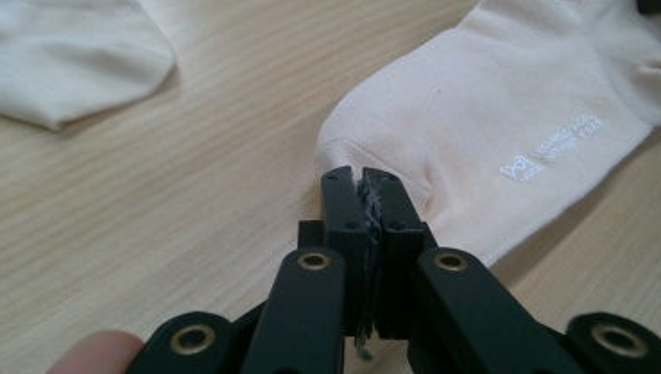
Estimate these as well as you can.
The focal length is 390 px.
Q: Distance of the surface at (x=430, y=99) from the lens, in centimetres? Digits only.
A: 13.7
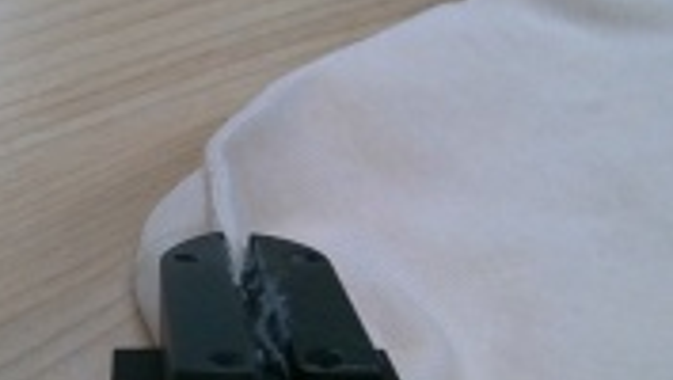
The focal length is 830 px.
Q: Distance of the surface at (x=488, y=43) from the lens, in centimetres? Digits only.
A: 18.6
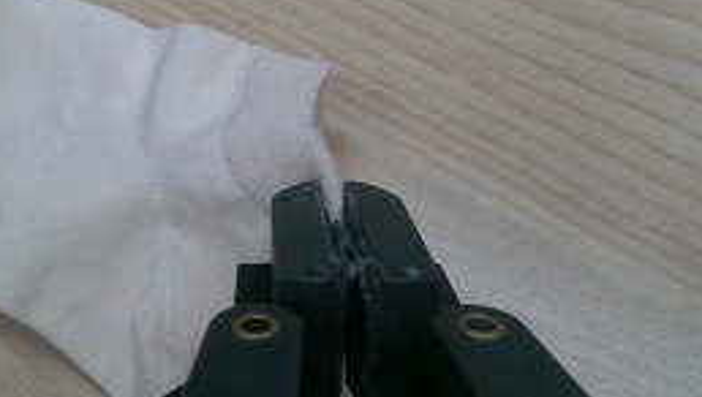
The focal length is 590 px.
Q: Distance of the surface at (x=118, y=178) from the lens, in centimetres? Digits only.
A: 13.8
